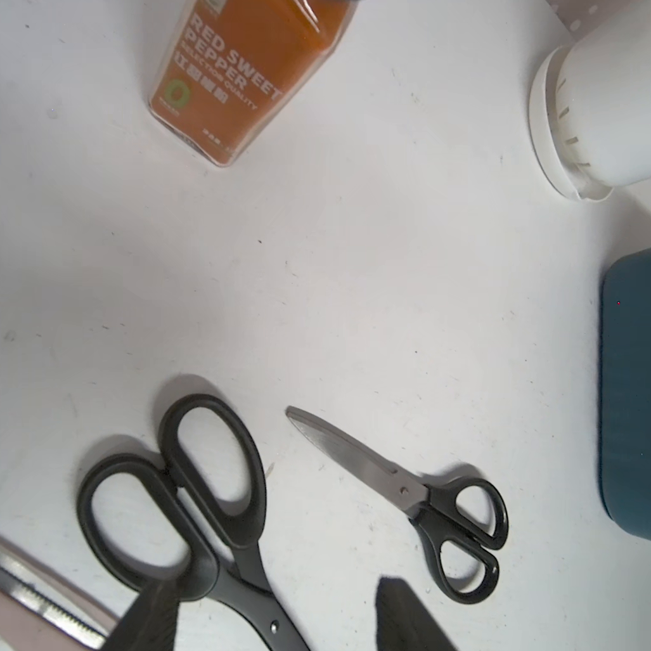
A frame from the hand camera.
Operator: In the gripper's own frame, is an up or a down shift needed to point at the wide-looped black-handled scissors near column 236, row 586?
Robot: For pointing at the wide-looped black-handled scissors near column 236, row 586, the required vertical shift in gripper coordinates is down.
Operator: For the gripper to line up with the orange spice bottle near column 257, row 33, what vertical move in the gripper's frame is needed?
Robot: In the wrist camera image, the vertical offset of the orange spice bottle near column 257, row 33 from the gripper's pointing line is 11.1 cm up.
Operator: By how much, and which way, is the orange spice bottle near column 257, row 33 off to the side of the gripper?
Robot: Measured left/right from the fingertips, the orange spice bottle near column 257, row 33 sits 0.6 cm left.
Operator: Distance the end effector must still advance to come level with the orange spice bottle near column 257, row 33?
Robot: Along the gripper's pointing direction, the orange spice bottle near column 257, row 33 lies ahead of the fingertips by 9.6 cm.
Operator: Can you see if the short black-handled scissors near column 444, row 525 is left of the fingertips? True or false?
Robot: false
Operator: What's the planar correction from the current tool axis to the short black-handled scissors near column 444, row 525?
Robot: The in-plane displacement from the gripper axis to the short black-handled scissors near column 444, row 525 amounts to 9.4 cm right and 10.2 cm down.
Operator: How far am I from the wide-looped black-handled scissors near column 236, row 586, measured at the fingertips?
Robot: The separation between the fingertips and the wide-looped black-handled scissors near column 236, row 586 measures 9.6 cm.
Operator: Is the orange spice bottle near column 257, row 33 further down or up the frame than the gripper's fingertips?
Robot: In the frame, the orange spice bottle near column 257, row 33 appears further up.
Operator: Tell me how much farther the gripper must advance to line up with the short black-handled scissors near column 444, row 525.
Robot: The short black-handled scissors near column 444, row 525 lie ahead of the gripper tips, along the gripper axis, by 11.2 cm.
